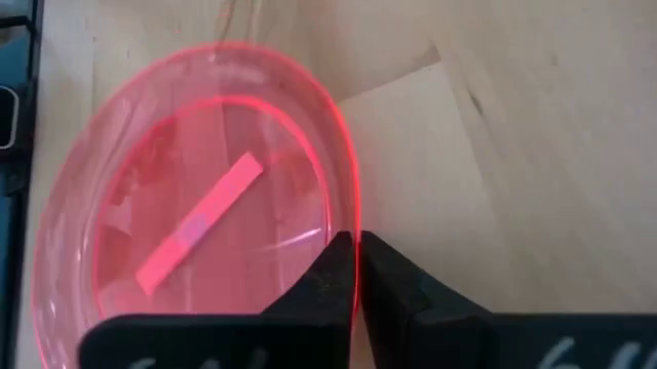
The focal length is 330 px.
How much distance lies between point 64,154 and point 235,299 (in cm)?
14.9

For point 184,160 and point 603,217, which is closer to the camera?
point 603,217

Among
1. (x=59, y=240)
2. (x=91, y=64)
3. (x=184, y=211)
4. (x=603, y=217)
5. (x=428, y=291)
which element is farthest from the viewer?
(x=91, y=64)

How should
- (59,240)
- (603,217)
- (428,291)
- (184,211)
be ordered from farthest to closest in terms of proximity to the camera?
(59,240), (184,211), (603,217), (428,291)

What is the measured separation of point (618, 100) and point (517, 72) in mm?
27

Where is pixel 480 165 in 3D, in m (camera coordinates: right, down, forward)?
(0.049, -0.006, 0.104)

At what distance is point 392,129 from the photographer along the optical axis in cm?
11.7

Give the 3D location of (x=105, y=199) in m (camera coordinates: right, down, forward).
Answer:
(-0.113, 0.007, 0.168)

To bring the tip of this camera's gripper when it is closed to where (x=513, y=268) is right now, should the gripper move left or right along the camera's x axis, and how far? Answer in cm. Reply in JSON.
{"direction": "right", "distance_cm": 4.3}

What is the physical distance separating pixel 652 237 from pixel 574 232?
1.6 cm

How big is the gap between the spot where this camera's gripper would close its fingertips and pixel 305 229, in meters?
0.022

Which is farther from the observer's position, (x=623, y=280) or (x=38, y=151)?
(x=38, y=151)

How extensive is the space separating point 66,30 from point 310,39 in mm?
193

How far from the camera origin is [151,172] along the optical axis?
0.159 m

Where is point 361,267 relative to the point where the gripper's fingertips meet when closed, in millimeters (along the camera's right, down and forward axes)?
(-1, 3, -20)

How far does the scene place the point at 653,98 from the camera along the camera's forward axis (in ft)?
0.294

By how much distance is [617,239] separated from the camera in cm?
8.7

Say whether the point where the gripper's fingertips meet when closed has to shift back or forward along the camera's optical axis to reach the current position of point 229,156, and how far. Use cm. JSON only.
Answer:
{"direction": "forward", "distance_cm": 3.3}

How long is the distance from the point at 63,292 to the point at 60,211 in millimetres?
45

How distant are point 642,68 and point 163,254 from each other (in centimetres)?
18.0

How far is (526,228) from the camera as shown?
0.096 m

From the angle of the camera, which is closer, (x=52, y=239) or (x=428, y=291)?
(x=428, y=291)

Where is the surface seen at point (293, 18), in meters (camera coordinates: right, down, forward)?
(-0.014, -0.073, 0.145)

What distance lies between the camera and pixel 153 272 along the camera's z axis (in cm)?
14.5

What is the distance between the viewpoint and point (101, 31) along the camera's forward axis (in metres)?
0.204

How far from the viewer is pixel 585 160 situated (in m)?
0.093

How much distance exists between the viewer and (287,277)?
12.1 cm
